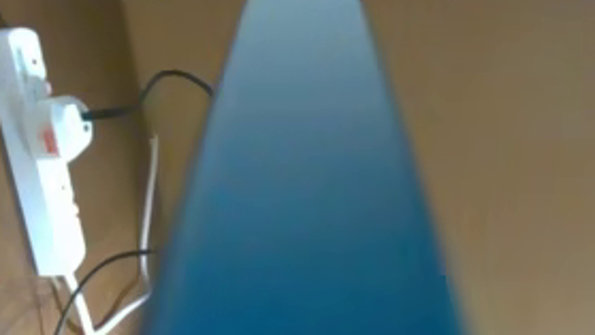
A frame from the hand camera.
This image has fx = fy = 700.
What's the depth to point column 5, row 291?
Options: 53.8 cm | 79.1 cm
53.8 cm
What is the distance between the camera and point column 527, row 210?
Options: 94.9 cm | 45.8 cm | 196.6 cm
94.9 cm
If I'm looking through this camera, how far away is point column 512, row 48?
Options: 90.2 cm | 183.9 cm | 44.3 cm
90.2 cm
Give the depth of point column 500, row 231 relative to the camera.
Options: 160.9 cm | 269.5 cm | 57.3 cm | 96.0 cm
96.0 cm
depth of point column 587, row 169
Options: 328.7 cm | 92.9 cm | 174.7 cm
92.9 cm
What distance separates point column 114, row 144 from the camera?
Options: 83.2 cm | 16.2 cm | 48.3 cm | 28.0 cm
83.2 cm
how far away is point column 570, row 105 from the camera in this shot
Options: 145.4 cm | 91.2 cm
91.2 cm
